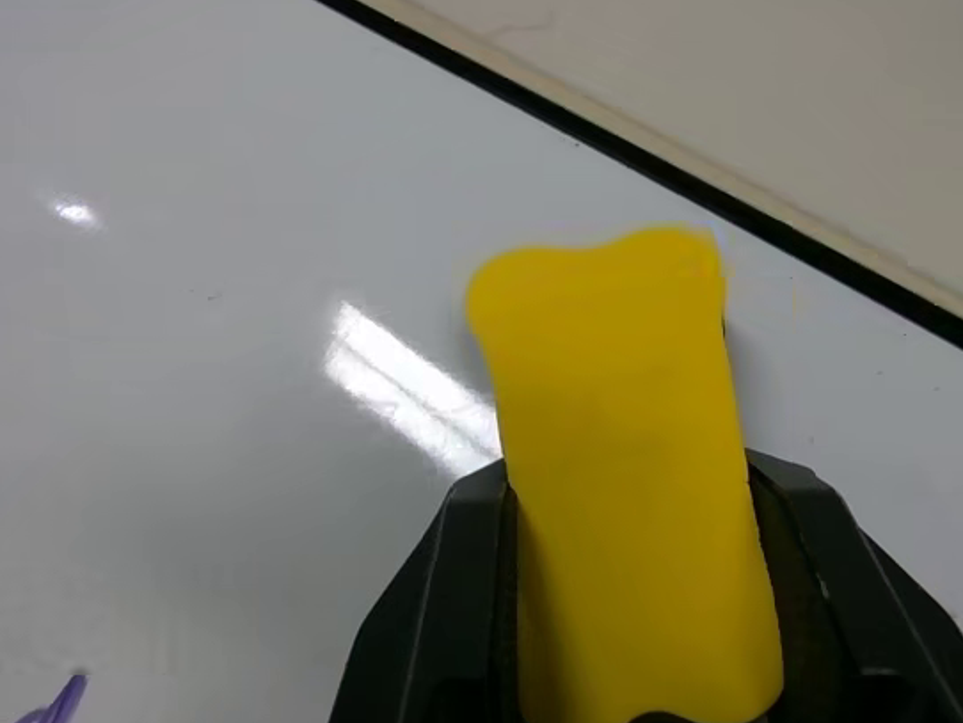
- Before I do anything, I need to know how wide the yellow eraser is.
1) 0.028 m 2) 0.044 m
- 1) 0.028 m
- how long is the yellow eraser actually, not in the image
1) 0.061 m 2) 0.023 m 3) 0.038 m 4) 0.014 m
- 1) 0.061 m
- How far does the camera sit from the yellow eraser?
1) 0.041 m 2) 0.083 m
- 2) 0.083 m
